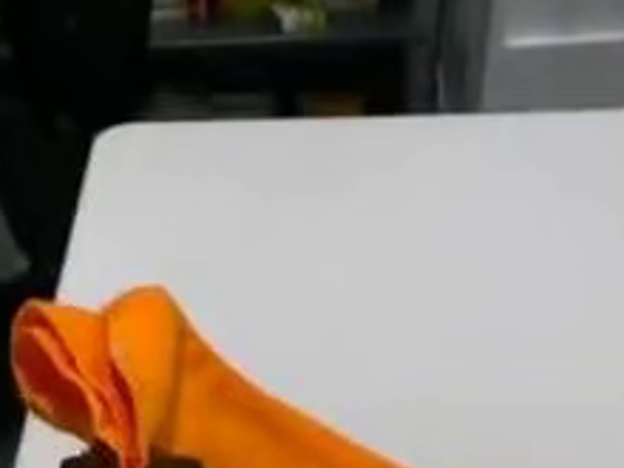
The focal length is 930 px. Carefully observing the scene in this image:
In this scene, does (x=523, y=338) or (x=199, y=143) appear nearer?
(x=523, y=338)

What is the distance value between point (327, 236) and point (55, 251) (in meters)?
0.727

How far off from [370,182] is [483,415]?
21.7 centimetres

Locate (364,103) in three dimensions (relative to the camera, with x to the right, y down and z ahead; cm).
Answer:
(10.1, -28.4, 212.2)

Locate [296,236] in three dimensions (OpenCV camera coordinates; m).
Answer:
(-0.012, 0.002, 0.561)

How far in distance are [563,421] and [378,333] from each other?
0.093 meters

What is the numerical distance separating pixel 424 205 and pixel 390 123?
0.118 m

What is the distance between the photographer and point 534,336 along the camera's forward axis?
0.487 metres

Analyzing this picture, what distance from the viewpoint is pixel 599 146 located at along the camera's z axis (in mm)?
666

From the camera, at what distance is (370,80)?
2.119 m

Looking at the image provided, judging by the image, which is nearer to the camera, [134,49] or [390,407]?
[390,407]

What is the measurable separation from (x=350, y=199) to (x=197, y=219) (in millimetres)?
96

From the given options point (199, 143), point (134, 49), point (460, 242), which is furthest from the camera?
point (134, 49)

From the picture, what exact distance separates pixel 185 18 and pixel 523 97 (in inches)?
26.17

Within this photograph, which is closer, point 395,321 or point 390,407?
point 390,407

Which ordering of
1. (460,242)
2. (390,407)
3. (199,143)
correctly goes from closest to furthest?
(390,407), (460,242), (199,143)

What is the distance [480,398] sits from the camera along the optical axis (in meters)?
0.446

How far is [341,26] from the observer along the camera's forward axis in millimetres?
1836

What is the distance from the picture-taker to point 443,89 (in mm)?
1965

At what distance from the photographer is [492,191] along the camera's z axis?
61.0 cm

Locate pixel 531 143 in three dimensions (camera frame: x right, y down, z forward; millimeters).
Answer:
(139, -60, 669)

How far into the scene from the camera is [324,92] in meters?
2.122

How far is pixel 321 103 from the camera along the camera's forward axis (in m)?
2.104
